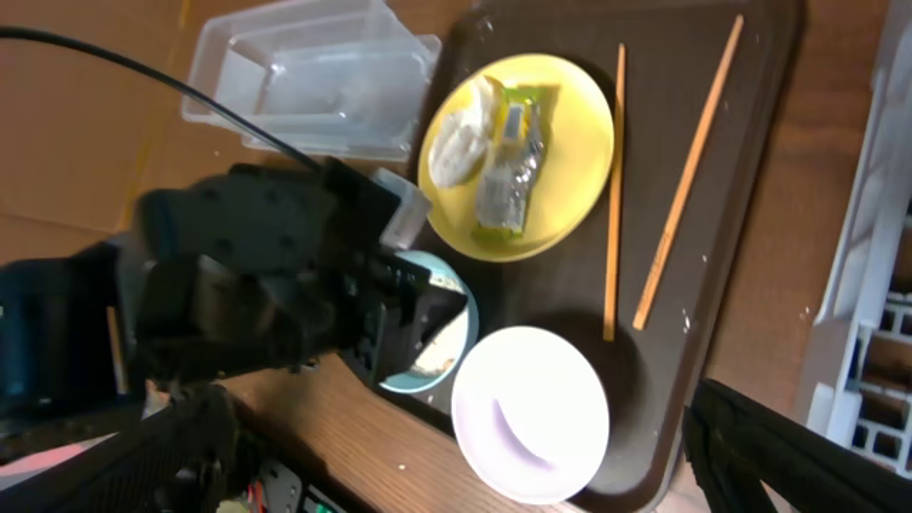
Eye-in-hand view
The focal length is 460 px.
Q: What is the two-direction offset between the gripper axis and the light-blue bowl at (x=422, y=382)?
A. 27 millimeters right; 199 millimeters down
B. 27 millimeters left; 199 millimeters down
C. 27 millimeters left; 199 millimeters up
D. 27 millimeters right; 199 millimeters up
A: B
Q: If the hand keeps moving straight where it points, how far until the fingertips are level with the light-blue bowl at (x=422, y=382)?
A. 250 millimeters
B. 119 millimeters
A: A
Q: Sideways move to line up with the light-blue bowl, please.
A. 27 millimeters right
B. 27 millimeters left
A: B
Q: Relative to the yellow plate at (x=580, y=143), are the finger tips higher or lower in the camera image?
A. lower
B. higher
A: A
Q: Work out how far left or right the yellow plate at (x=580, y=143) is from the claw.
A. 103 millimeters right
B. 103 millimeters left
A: A
